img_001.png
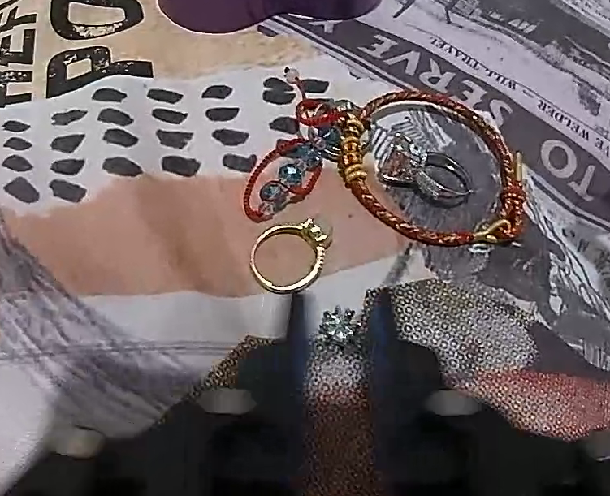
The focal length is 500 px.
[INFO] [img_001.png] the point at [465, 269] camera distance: 14.7cm.
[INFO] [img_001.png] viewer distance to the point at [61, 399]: 9.1cm.
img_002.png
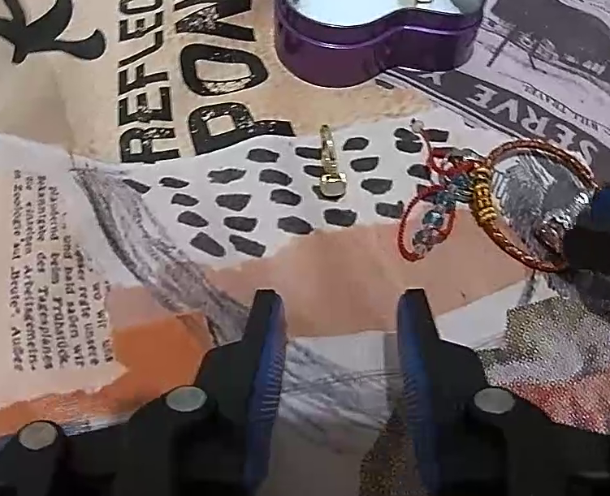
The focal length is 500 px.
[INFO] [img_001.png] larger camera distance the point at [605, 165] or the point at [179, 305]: The point at [605, 165].
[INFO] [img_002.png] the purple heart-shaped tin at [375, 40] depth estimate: 19.7cm.
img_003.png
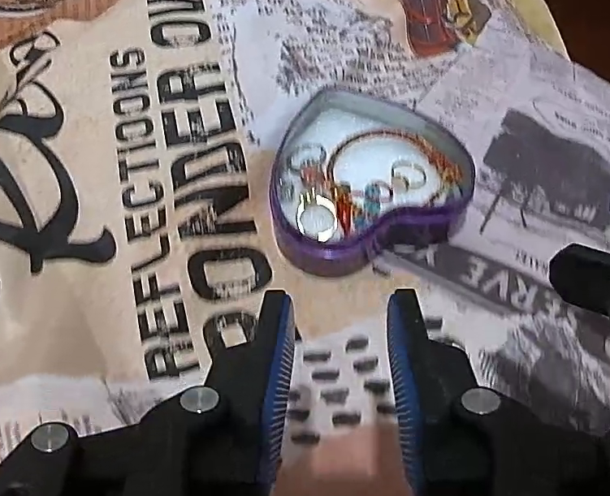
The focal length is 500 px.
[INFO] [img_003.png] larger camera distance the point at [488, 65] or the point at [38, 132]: The point at [488, 65].
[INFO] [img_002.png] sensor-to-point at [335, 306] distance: 14.8cm.
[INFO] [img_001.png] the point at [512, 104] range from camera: 17.8cm.
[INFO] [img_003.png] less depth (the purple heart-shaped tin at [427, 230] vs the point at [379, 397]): The point at [379, 397].
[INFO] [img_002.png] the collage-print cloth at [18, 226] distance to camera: 13.2cm.
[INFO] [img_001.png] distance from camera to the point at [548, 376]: 12.8cm.
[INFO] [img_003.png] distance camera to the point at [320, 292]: 23.8cm.
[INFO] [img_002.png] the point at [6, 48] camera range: 18.3cm.
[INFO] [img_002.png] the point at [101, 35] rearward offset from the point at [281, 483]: 10.4cm.
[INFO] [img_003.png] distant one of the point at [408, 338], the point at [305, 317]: The point at [305, 317].
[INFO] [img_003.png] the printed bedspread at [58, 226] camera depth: 23.6cm.
